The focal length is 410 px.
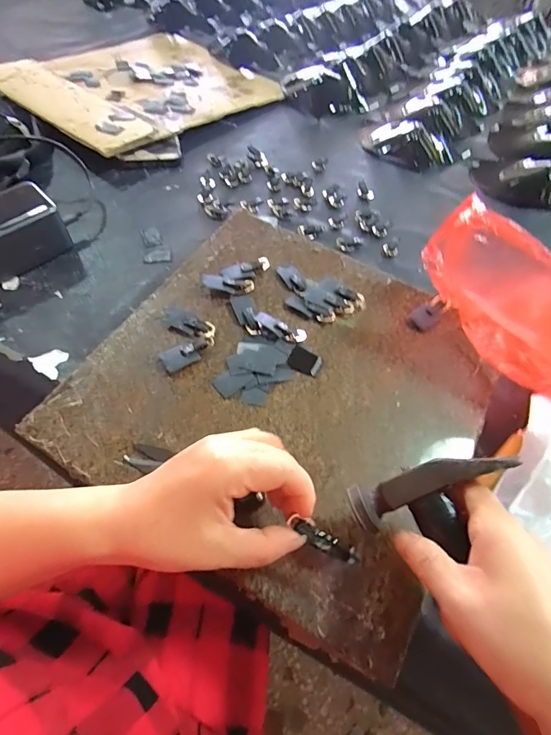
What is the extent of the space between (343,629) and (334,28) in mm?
963

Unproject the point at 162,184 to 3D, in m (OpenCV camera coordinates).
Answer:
(-0.133, -0.214, 0.486)

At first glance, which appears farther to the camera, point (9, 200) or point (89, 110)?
point (89, 110)

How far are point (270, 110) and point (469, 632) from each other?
65.7 centimetres

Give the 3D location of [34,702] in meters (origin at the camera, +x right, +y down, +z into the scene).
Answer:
(-0.124, 0.171, 0.212)

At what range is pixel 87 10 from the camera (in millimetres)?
761

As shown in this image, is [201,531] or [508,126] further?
[508,126]

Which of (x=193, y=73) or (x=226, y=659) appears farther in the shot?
(x=193, y=73)

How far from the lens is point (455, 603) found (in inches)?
7.19

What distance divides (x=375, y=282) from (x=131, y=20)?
0.74 m

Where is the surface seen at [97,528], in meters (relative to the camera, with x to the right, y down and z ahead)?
(-0.089, 0.080, 0.207)

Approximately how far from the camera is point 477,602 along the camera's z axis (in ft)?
0.58

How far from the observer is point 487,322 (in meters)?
0.36

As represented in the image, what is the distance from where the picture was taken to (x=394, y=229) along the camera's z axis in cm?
45.7

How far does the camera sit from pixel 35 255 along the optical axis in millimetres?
399

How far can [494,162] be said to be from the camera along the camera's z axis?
56.5 centimetres

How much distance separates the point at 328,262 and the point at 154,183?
24.1cm

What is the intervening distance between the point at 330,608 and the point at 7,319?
35.3 cm

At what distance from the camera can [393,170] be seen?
554mm

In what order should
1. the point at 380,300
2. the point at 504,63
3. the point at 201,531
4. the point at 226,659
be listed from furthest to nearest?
1. the point at 504,63
2. the point at 380,300
3. the point at 226,659
4. the point at 201,531

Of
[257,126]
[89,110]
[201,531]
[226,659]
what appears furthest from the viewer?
[257,126]

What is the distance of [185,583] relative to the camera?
1.111 ft

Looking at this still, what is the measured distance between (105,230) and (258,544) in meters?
0.37
